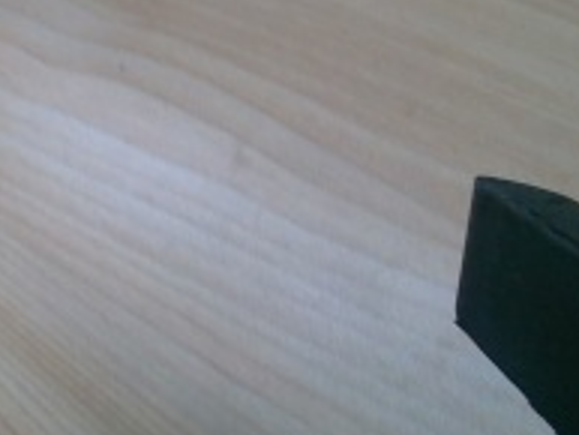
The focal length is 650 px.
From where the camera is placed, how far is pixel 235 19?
0.708 ft

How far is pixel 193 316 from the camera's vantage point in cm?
16.1

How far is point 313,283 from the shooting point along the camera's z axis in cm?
16.9

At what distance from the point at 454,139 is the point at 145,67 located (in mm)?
95

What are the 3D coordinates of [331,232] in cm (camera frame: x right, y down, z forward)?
(1.0, 0.4, 17.7)

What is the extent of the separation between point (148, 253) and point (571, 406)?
108mm

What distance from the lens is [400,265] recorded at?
174 mm

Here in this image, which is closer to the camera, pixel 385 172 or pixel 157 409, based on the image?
pixel 157 409

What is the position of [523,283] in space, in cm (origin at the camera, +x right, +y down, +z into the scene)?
(2.9, 0.8, 9.3)

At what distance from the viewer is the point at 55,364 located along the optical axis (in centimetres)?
15.1

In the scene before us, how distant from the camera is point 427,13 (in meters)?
0.22

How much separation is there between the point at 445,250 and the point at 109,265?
8.6 centimetres

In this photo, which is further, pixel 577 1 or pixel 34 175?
pixel 577 1

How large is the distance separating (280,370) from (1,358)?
6.7 centimetres

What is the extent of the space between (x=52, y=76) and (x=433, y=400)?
0.14m

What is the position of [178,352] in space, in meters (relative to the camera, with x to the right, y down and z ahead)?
(-0.027, 0.032, 0.156)

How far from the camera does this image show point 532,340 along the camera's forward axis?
0.304 ft

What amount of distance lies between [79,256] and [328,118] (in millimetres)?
83

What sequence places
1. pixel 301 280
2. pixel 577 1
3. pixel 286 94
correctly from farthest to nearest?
pixel 577 1 > pixel 286 94 > pixel 301 280

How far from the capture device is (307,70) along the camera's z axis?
0.675ft

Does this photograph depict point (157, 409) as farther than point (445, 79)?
No

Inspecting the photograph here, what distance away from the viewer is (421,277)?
0.568 ft

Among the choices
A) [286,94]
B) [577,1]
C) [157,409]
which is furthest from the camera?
[577,1]
